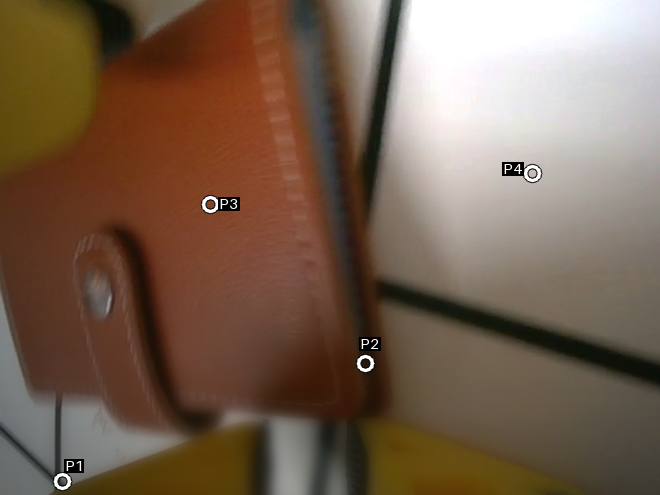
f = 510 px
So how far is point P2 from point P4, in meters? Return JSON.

{"value_m": 0.039}

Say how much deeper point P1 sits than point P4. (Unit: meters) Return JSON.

{"value_m": 0.089}

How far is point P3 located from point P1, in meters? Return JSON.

{"value_m": 0.135}

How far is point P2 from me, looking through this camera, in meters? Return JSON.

{"value_m": 0.084}

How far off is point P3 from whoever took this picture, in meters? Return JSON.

{"value_m": 0.085}

